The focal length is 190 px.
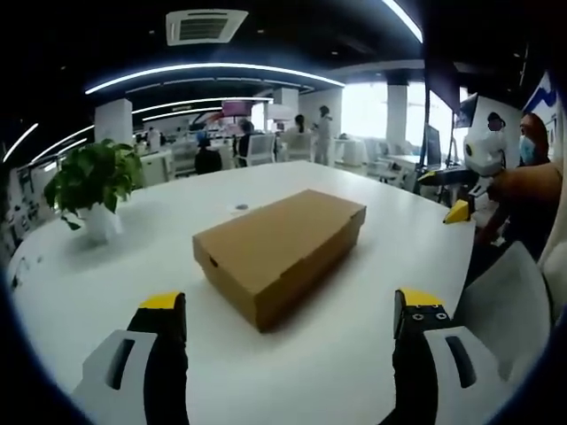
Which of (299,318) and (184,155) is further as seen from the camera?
(184,155)

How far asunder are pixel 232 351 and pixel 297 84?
6674 mm

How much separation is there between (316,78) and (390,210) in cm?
536.9

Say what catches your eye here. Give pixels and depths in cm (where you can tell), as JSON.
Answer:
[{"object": "box", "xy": [279, 252], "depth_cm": 23.3}, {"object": "plant", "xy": [93, 181]}, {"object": "white worktop", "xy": [354, 354], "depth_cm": 17.5}]

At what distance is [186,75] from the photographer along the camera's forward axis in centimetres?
328.9

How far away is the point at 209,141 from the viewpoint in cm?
243.1

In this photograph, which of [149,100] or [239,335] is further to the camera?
[149,100]

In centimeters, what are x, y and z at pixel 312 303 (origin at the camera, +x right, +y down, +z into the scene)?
(3.3, 14.1, 26.1)

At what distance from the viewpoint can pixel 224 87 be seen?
4.891 meters

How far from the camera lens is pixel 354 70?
3602mm

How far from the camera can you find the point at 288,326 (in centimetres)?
22.3

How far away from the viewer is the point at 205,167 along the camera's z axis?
2440mm

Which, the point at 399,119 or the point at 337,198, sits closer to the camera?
the point at 337,198

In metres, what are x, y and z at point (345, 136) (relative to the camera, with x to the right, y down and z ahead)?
(1.500, -2.009, 4.645)

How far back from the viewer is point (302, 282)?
245mm

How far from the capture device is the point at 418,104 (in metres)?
3.325

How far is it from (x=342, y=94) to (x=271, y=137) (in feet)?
12.680

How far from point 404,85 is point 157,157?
5767 mm
